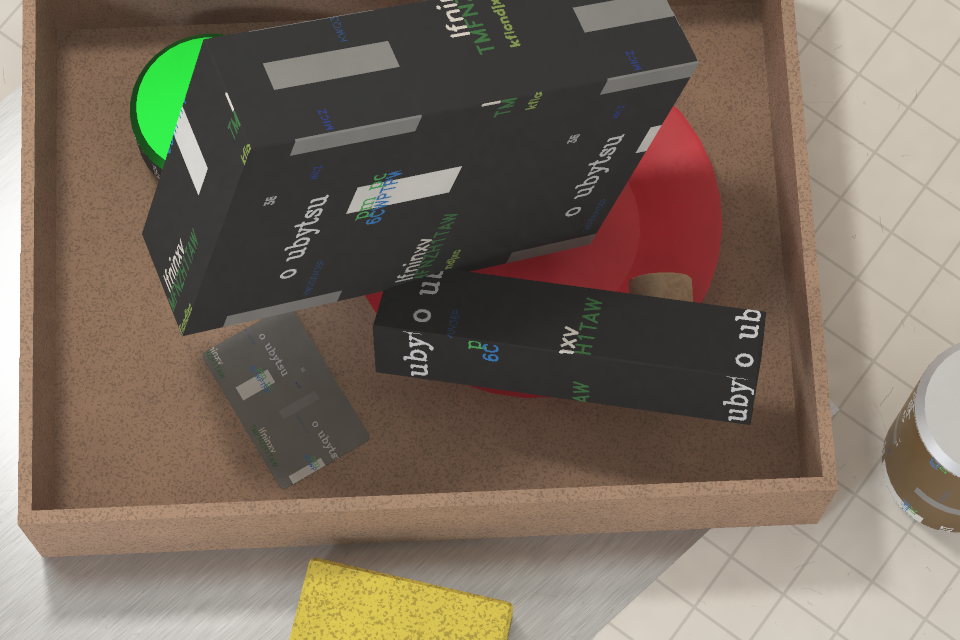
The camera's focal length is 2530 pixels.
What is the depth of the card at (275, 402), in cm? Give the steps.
Real size ≈ 5.3 cm
Opposite edges: (242, 422), (329, 370)
Size in the image = √((329 − 242)² + (422 − 370)²) = 101 px
Distance from the camera = focal length × real size / size in the image = 2530 × 5.3 / 101 = 132.8 cm
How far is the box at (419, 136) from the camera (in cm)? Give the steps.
Real size ≈ 26.1 cm
Opposite edges: (154, 196), (691, 75)
Size in the image = √((691 − 154)² + (196 − 75)²) = 550 px
Distance from the camera = focal length × real size / size in the image = 2530 × 26.1 / 550 = 120.1 cm
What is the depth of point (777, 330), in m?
1.337
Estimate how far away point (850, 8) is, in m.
1.397
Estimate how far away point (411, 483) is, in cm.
131.1
